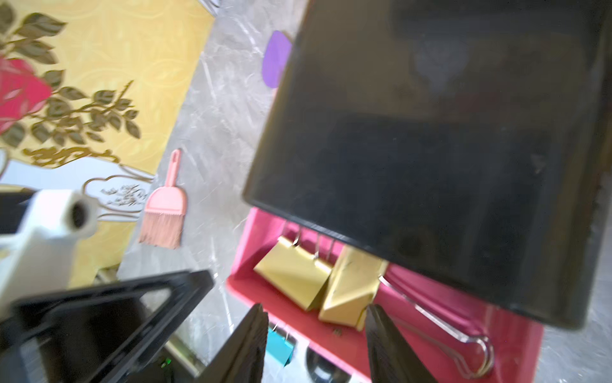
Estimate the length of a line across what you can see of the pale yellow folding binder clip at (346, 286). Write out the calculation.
Real span: about 3.2 cm
Endpoints: (329, 280), (374, 298)
Span in pixels = sqrt((374 - 329)^2 + (298 - 280)^2) = 48 px
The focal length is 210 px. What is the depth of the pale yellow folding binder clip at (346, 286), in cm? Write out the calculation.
Depth = focal length * real span / span in pixels = 210 * 3.2 / 48 = 14.0 cm
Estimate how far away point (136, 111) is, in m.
0.493
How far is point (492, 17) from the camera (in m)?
0.107
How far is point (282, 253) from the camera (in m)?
0.172
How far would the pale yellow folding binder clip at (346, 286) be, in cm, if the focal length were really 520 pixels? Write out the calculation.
Depth = focal length * real span / span in pixels = 520 * 3.2 / 48 = 34.7 cm
